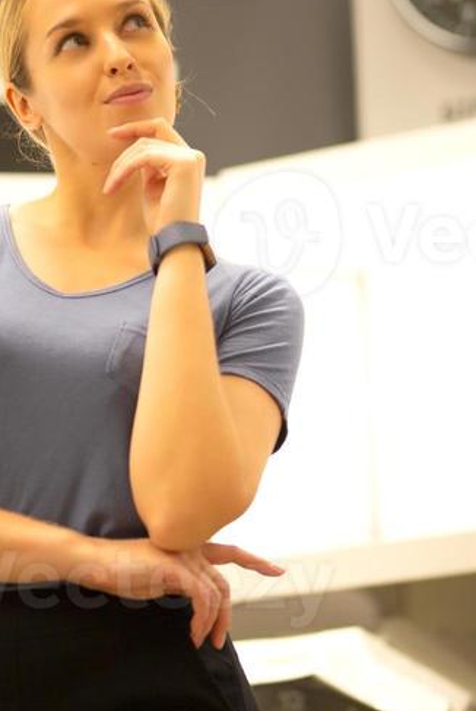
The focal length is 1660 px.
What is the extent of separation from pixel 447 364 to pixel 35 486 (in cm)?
116

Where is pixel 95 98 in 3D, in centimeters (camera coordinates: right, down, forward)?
(-10, -19, 119)

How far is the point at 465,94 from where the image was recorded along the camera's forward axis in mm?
2849

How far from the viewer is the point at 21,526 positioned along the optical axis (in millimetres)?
1037

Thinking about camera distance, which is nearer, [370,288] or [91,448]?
[91,448]

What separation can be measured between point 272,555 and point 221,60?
1138 millimetres

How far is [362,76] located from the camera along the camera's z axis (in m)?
2.93

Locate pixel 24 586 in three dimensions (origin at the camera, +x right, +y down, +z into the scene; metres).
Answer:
(-0.13, 0.14, 1.03)

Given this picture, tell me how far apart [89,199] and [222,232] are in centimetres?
100

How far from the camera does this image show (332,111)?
2957 millimetres

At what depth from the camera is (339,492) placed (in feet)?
7.12

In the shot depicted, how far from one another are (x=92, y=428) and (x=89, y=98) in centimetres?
26

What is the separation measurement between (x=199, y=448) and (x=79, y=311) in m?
0.15

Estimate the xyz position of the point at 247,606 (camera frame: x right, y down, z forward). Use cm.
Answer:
(1, 30, 198)

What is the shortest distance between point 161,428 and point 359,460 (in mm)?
1167

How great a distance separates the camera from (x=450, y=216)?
216cm

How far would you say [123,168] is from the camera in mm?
1143

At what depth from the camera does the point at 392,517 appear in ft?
7.08

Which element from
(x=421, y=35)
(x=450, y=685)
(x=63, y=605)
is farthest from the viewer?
(x=421, y=35)

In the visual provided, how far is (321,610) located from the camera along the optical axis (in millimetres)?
1960

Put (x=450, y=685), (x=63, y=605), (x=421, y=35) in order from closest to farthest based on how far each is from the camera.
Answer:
(x=63, y=605)
(x=450, y=685)
(x=421, y=35)

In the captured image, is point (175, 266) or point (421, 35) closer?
point (175, 266)

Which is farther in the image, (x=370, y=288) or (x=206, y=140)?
(x=206, y=140)
